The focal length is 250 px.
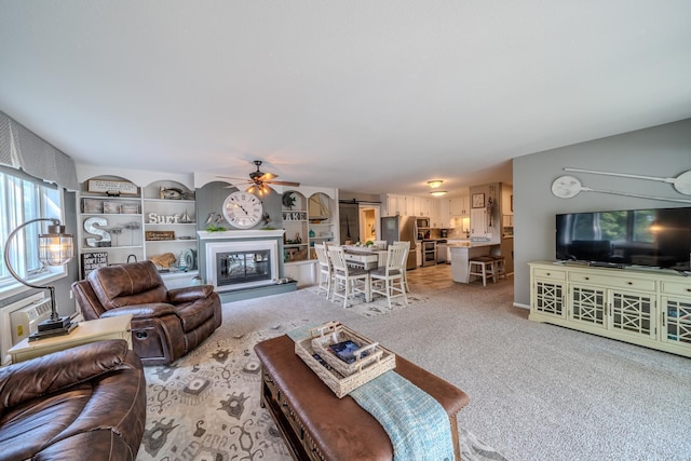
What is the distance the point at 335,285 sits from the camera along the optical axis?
448 centimetres

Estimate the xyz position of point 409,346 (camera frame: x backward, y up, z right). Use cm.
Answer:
(-269, -126, 70)

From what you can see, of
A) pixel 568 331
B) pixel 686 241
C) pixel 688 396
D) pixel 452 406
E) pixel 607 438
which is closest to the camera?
pixel 452 406

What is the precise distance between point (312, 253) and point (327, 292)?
1625mm

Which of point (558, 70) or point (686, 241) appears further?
point (686, 241)

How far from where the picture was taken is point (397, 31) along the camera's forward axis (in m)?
1.29

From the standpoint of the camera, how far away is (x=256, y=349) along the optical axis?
1.72m

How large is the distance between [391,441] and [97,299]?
9.75ft

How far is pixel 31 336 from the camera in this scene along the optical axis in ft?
5.34

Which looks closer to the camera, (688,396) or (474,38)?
(474,38)

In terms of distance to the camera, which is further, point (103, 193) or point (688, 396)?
point (103, 193)

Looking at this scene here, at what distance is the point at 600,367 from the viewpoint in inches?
87.7

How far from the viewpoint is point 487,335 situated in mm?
2914

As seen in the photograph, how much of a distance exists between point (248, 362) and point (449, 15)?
2.99 meters

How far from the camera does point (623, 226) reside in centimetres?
279

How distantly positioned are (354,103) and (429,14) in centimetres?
90

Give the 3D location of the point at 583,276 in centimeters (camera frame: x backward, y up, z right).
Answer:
(-292, -55, 281)

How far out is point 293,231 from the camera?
611 centimetres

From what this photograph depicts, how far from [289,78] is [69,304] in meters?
4.45

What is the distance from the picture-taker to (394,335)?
2965mm

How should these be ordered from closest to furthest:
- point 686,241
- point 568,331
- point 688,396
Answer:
1. point 688,396
2. point 686,241
3. point 568,331

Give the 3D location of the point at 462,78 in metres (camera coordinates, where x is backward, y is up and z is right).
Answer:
(-1.72, 1.06, 0.82)

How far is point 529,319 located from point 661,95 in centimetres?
263
